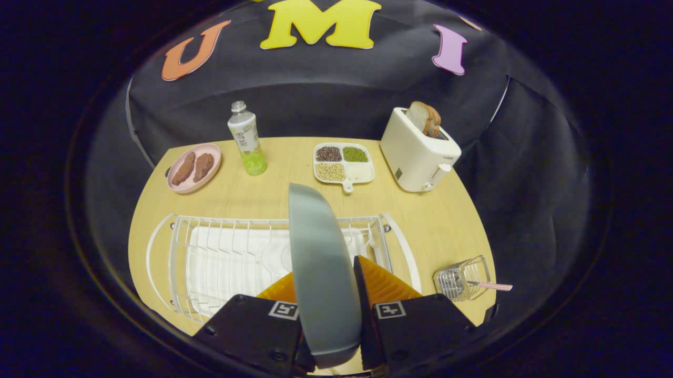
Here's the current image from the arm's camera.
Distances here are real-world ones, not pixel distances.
Q: dist the point at 304,79 to the point at 316,112? A rough figure will do.
A: 5 inches
Q: If you measured from the camera, would the point at 450,104 or the point at 304,79 be closer?
A: the point at 304,79
Q: Which is closer to where the photo was taken from, the point at 337,82 or the point at 203,222?
A: the point at 203,222
Q: Depth reading at the point at 398,151? A rough figure will do.
A: 17 inches
